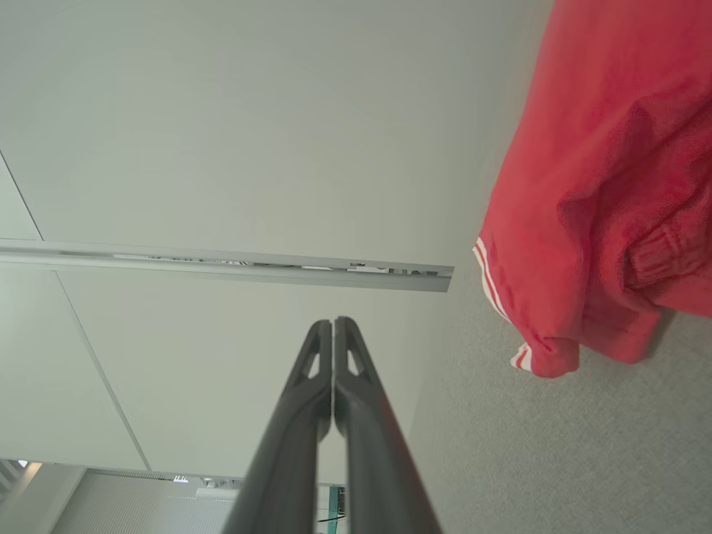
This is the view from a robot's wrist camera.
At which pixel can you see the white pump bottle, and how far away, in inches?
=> I can't see the white pump bottle here.
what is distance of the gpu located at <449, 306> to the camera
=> I can't spot any gpu.
